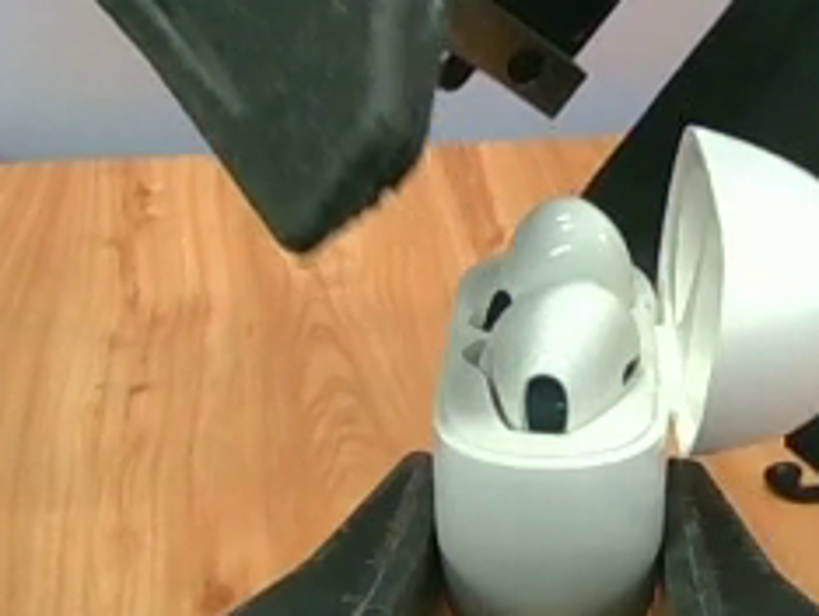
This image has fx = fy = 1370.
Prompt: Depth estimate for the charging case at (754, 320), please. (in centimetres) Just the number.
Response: 12.1

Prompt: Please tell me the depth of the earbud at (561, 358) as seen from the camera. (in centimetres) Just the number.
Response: 11.3

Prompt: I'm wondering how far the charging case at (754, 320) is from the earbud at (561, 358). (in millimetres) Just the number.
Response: 19

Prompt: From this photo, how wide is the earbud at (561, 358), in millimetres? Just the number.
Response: 13

